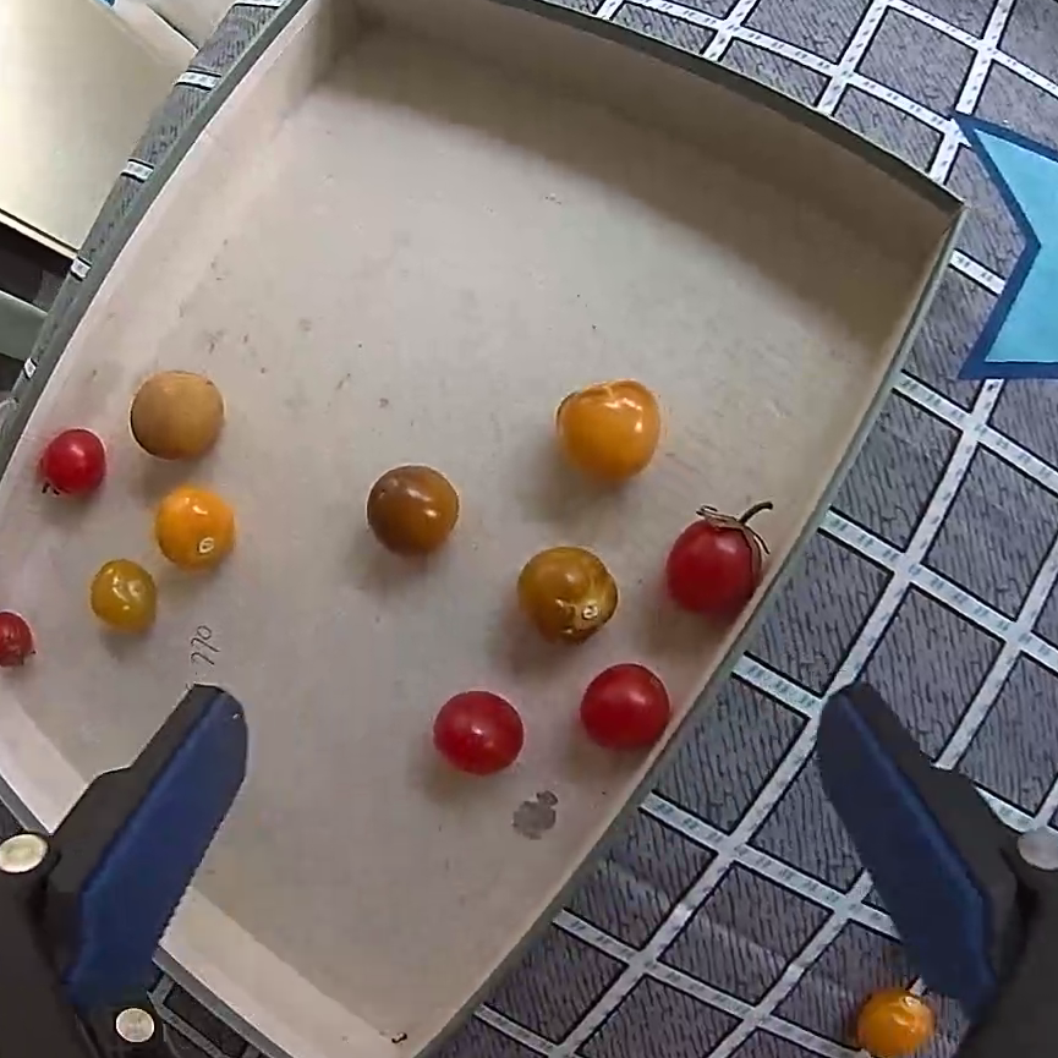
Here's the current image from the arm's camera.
Operator: If the robot picked up the stray orange fruit at pixel (891, 1025), which horizontal direction would it need to carry it to reach the shallow white tray at pixel (449, 203)?
a) left
b) right
Robot: a
Operator: Which way along the image's horizontal axis does the red tomato at pixel (625, 705) need to go to meet the shallow white tray at pixel (449, 203)? Pick left or right.
a) right
b) left
Robot: b
Operator: Going by the picture alone, is the shallow white tray at pixel (449, 203) up or down from the red tomato at pixel (625, 705)? Pick one.
a) down
b) up
Robot: b
Operator: To get to the stray orange fruit at pixel (891, 1025), does the shallow white tray at pixel (449, 203) need to travel up or down in the frame?
a) down
b) up
Robot: a
Operator: Is the red tomato at pixel (625, 705) narrow enough to be grasped by fingers that can open only to 0.4 inches?
a) No
b) Yes
Robot: a
